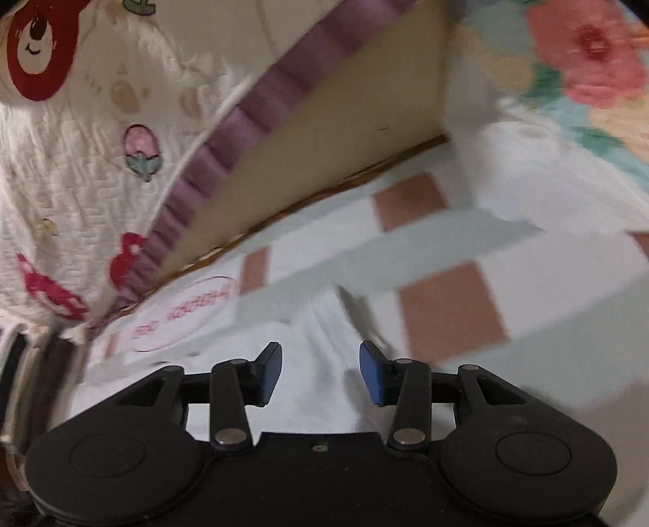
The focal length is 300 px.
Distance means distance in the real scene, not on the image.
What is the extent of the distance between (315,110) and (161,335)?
36.8 cm

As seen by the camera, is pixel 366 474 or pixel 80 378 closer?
pixel 366 474

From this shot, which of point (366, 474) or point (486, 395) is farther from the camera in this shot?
point (486, 395)

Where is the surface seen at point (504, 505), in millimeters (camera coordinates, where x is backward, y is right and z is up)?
(-34, 32, -39)

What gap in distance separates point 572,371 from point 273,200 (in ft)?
1.17

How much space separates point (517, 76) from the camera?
7.97 inches

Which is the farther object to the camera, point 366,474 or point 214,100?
point 214,100

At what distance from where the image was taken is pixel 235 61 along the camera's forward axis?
22.2 cm

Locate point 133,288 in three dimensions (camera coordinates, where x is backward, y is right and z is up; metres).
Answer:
(-0.504, -0.354, -0.011)

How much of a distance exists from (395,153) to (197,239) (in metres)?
0.30

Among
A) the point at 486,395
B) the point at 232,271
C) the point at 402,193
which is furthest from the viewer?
the point at 232,271

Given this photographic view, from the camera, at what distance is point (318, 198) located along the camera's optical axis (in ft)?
1.19

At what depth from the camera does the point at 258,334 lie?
0.939 feet

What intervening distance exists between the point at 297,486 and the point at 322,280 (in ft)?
0.79

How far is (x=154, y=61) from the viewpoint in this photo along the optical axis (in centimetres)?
21.7

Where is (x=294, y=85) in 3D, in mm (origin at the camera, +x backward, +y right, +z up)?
(-238, -22, 184)

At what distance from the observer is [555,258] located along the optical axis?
16.6 cm

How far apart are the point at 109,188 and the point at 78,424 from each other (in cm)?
40.8

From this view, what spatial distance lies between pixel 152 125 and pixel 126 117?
0.04 metres

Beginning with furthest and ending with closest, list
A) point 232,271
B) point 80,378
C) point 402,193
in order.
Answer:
1. point 80,378
2. point 232,271
3. point 402,193

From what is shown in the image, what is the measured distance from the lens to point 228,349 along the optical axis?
0.980 ft

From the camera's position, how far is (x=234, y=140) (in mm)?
287

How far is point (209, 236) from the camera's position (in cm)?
41.4
